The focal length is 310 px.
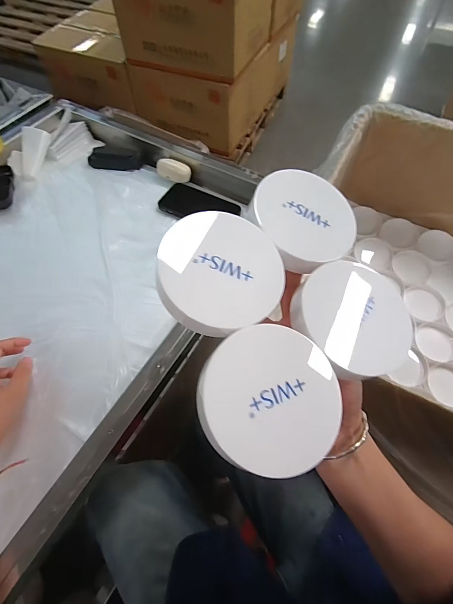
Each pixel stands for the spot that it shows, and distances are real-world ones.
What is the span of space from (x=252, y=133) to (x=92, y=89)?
0.896m

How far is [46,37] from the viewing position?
1606 mm

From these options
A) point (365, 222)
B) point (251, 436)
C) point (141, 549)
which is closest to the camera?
point (251, 436)

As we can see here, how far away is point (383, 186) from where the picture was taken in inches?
26.62

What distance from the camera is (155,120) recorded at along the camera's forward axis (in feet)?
5.542

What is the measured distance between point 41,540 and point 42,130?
738mm

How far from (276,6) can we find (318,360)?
6.364 feet

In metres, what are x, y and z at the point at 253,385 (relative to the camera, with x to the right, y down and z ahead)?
(0.014, 0.044, 0.164)

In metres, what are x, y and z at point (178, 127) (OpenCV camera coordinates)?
(-0.249, -0.908, 1.643)

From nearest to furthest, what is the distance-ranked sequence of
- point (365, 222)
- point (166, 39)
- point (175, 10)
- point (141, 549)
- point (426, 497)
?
1. point (426, 497)
2. point (141, 549)
3. point (365, 222)
4. point (175, 10)
5. point (166, 39)

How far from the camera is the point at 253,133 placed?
71.27 inches

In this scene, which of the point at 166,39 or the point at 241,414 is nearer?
the point at 241,414

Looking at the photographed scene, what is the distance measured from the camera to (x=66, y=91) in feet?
5.763

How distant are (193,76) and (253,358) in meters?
1.611

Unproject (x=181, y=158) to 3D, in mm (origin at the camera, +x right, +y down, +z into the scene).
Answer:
(-92, -291, 639)

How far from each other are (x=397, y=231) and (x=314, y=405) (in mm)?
655

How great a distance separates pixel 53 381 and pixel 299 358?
383mm

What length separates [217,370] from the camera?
16.2 cm

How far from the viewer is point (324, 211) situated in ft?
0.737

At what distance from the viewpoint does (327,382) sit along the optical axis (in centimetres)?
17.3

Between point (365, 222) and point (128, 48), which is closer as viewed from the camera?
point (365, 222)

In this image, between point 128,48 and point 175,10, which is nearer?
point 175,10

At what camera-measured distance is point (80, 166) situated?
67.5 cm
